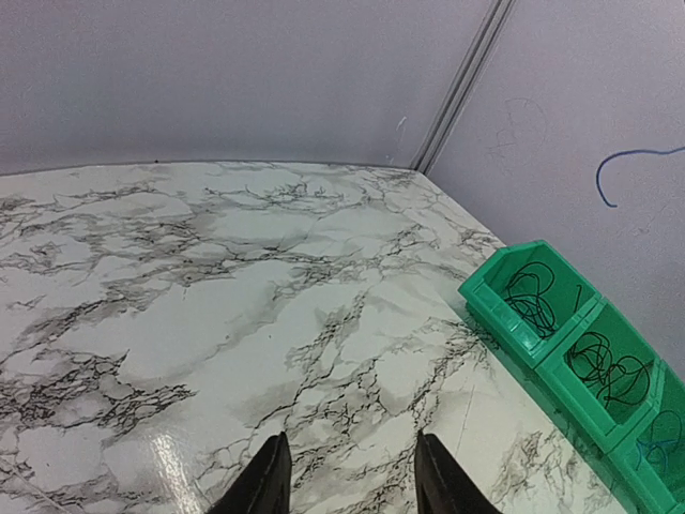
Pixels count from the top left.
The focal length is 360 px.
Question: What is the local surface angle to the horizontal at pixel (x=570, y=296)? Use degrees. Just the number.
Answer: 85

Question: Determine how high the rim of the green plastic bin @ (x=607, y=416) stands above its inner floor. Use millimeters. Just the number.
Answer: 76

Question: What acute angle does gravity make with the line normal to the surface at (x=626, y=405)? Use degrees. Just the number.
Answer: 89

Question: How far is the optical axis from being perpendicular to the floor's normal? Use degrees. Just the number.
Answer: 34

